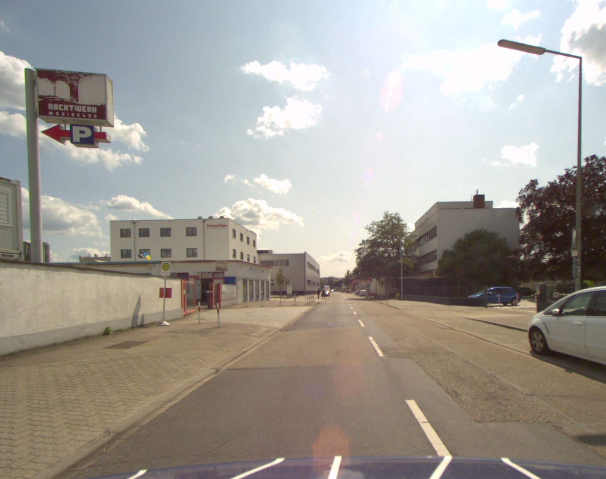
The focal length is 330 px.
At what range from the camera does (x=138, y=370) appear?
664 cm

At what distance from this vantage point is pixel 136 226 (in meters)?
60.6

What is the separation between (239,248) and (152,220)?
583 inches

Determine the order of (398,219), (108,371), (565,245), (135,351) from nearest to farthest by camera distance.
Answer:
(108,371)
(135,351)
(565,245)
(398,219)

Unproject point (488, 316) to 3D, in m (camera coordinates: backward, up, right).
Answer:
(-16.23, -4.10, 10.11)

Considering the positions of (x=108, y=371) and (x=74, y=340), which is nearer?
(x=108, y=371)

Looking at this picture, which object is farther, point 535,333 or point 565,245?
point 565,245

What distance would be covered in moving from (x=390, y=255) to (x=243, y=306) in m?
30.4

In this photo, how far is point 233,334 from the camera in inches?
468

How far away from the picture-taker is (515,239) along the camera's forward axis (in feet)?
137

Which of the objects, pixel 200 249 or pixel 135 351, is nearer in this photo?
pixel 135 351

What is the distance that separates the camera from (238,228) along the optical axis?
2459 inches

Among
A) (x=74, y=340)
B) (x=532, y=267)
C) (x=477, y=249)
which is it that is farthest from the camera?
(x=477, y=249)

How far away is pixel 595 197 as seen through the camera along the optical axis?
2879 cm

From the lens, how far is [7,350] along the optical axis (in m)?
7.14

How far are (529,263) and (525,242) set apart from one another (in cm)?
281

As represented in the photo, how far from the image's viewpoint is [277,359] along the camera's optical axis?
25.7 feet

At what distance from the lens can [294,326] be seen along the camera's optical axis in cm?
1584

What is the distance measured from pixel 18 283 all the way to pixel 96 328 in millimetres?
2958

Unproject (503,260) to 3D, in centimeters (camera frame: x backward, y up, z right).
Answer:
(-4156, -267, 2725)

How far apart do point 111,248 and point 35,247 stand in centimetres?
5749

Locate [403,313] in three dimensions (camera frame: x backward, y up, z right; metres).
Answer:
(-20.20, -4.78, 6.65)

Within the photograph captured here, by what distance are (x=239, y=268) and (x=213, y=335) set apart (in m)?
24.1
